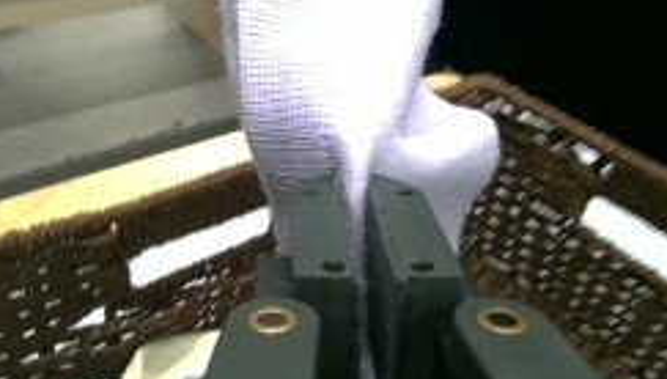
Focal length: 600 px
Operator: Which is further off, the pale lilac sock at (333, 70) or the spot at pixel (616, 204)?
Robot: the spot at pixel (616, 204)
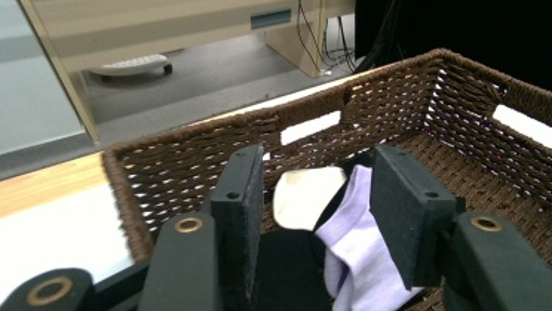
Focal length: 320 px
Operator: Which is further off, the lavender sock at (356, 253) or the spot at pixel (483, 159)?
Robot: the spot at pixel (483, 159)
